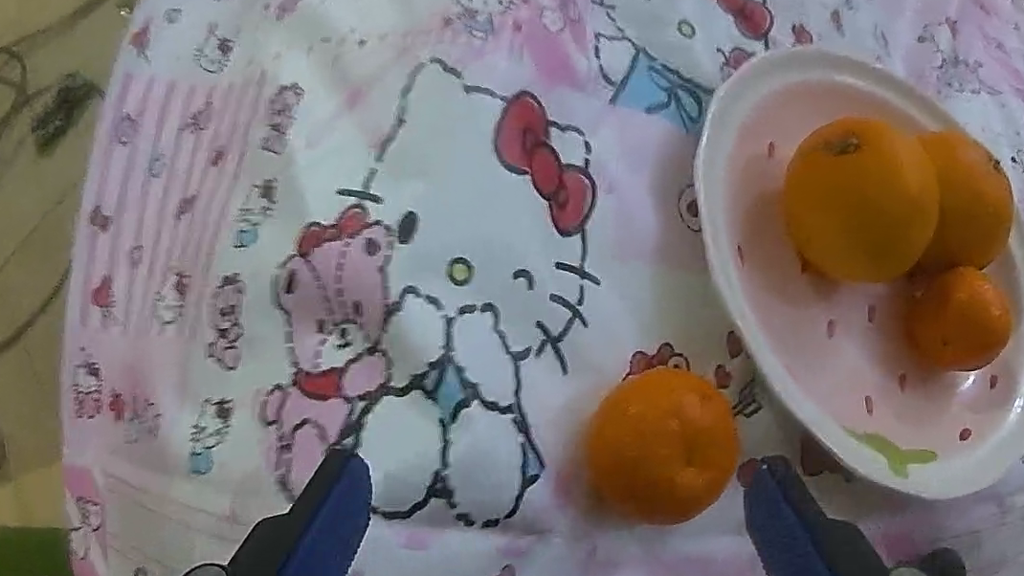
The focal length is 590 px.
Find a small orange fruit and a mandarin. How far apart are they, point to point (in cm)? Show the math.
Small orange fruit: at (660, 442), depth ≈ 14.9 cm
Mandarin: at (974, 221), depth ≈ 19.4 cm
Gap across the image ≈ 15.9 cm
Depth gap = 19.4 − 14.9 = 4.5 cm
Straight-line distance = √(gap across the image² + depth gap²) = √(15.9² + 4.5²) = 16.5 cm
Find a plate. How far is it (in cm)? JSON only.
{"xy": [926, 433], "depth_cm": 19.6}
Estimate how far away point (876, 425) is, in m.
0.194
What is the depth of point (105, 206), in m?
0.176
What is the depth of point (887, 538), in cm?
18.5
